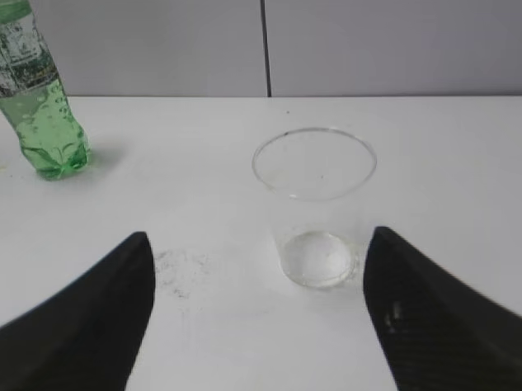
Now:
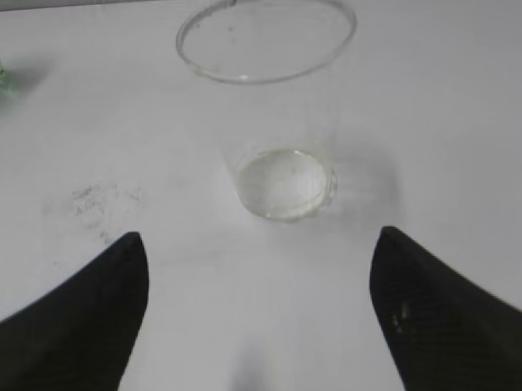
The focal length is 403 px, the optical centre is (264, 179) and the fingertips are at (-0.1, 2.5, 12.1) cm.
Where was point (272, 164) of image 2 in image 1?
[310, 242]
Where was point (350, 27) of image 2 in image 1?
[372, 163]
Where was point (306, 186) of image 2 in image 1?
[335, 263]
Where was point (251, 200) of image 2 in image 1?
[292, 270]
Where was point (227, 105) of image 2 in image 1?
[282, 206]
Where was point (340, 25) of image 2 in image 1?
[365, 156]
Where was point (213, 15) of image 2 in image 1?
[277, 142]
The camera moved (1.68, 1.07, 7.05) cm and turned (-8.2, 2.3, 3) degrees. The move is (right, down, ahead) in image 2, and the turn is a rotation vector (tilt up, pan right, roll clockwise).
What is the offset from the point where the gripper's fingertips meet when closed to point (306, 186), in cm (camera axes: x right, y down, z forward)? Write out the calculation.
Same point in image 1: (335, 263)
Lens distortion: small, but the point shifts too little to triangulate reliably
Estimated depth: about 20.8 cm
Right of the camera = (x - centre x) * depth / focal length = (306 - 264) * 20.8 / 403 = 2.2 cm
Down from the camera = (y - centre y) * depth / focal length = (186 - 179) * 20.8 / 403 = 0.4 cm
From the fingertips = (right, down, depth) - fingertips = (2.2, 0.4, 20.8) - (-0.1, 2.5, 12.1) = (2.3, -2.1, 8.7) cm
If I closed now, would that point be between the fingertips? no
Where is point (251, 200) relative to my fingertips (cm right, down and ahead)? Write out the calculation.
Same point in image 1: (292, 270)
Lens distortion: small
Without the rotation = (292, 270) rotated by (8.2, -2.3, -3) degrees = (278, 210)
Shift in x = 278 - 251 = 27 px
Pixels from centre = 278 - 264 = 14 px
Depth = (focal length * move right - pixels from centre * move ahead) / shift = (403 * 1.68 - 14 * 7.05) / 27 = (677.04 - 98.7) / 27 = 578.34 / 27 = 21.4 cm
Right of the camera = (x - centre x) * depth / focal length = (251 - 264) * 21.4 / 403 = -0.7 cm
Down from the camera = (y - centre y) * depth / focal length = (200 - 179) * 21.4 / 403 = 1.1 cm
From the fingertips = (right, down, depth) - fingertips = (-0.7, 1.1, 21.4) - (-0.1, 2.5, 12.1) = (-0.6, -1.4, 9.3) cm
If I closed now, would that point be between the fingertips? no
